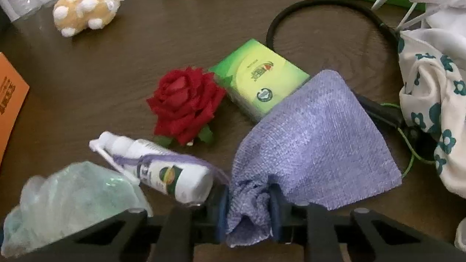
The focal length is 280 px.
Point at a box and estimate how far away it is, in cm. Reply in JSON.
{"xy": [257, 79], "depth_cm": 20.6}
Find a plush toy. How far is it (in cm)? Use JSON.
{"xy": [88, 8], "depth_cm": 28.4}
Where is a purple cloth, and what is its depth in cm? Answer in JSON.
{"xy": [317, 146], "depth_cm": 14.5}
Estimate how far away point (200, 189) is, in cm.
16.2
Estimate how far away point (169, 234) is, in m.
0.073
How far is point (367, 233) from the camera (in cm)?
7.2
